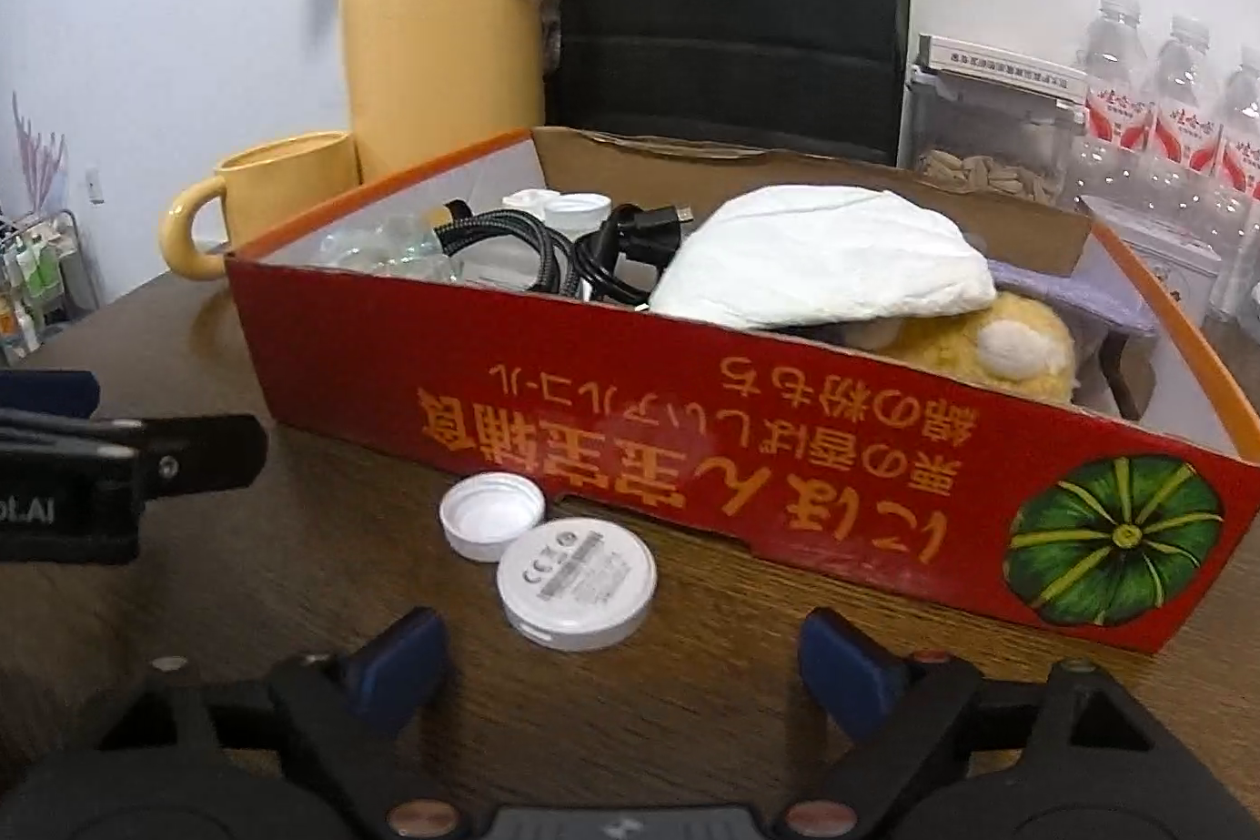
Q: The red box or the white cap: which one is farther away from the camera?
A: white cap
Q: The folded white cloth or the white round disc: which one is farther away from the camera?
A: folded white cloth
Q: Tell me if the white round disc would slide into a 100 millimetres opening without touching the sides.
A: Yes.
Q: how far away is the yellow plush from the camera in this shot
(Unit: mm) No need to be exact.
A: 190
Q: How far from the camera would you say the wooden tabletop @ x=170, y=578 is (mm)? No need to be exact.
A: 175
